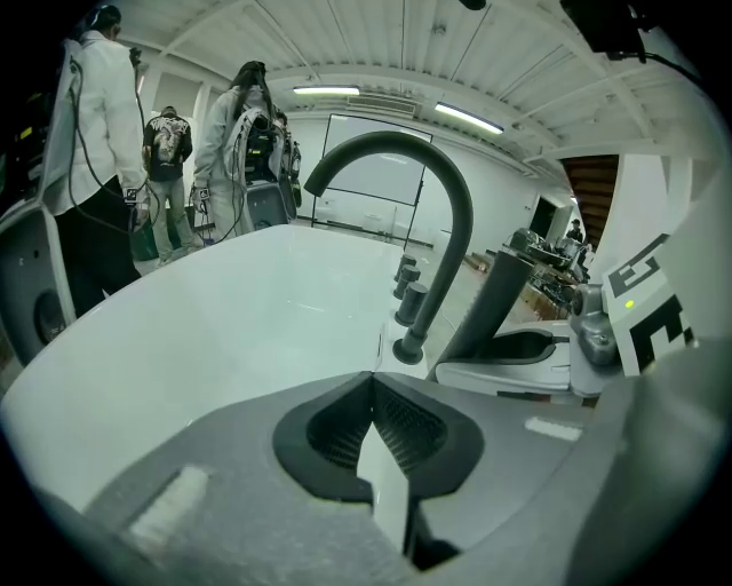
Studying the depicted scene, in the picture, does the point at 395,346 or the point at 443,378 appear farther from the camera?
the point at 395,346

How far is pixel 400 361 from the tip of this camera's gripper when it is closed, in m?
0.169

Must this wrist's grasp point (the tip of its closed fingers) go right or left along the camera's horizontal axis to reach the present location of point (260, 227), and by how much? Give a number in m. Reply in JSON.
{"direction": "left", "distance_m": 0.678}

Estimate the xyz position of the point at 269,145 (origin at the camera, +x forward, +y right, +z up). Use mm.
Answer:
(723, -560, 817)

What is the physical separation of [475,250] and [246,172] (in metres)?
4.385

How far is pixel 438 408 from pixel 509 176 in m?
4.883

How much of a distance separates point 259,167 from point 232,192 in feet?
0.787

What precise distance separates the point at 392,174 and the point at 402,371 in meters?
2.050

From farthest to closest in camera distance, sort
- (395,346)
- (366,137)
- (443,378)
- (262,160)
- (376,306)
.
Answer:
(262,160) → (376,306) → (395,346) → (366,137) → (443,378)

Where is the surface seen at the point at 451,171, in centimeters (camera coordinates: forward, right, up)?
(14.6, 8.4, 12.2)

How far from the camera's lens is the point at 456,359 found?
0.123 metres

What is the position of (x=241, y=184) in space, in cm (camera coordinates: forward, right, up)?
(67.2, -63.7, 53.3)

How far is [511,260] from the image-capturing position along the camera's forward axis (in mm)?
90

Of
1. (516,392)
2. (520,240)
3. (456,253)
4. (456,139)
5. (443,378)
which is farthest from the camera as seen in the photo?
(456,139)

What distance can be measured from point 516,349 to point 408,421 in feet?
0.423

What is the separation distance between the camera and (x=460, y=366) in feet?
0.371

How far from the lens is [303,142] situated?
294.8 cm

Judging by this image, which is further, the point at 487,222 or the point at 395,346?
the point at 487,222

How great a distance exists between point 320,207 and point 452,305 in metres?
3.253

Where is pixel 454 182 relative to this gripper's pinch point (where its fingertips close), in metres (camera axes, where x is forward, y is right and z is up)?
(0.040, 0.080, 0.165)

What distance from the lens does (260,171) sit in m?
0.797

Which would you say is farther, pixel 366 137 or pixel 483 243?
pixel 483 243

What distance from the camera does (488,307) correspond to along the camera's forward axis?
0.104 m

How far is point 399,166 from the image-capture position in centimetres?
166.2

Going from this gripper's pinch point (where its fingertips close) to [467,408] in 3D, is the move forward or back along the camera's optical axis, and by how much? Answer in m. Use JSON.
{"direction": "back", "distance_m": 0.055}

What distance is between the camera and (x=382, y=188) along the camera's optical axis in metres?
1.784

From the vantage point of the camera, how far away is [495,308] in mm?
102
